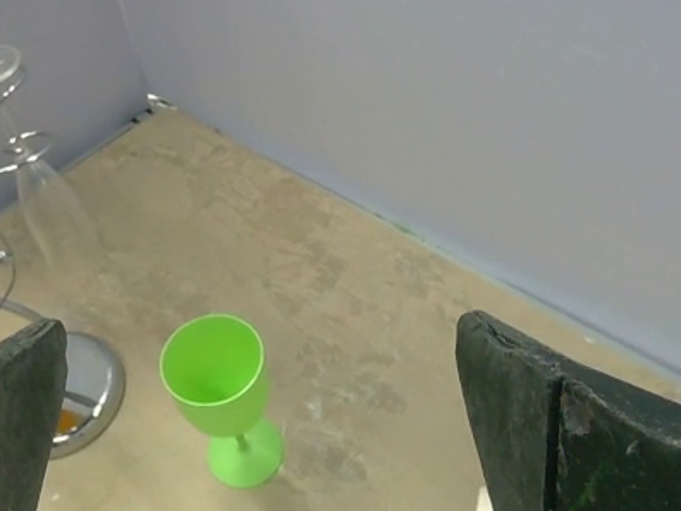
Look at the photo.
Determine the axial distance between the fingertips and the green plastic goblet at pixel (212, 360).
8.2 in.
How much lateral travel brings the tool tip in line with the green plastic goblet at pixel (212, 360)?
About 1.7 in to the left.
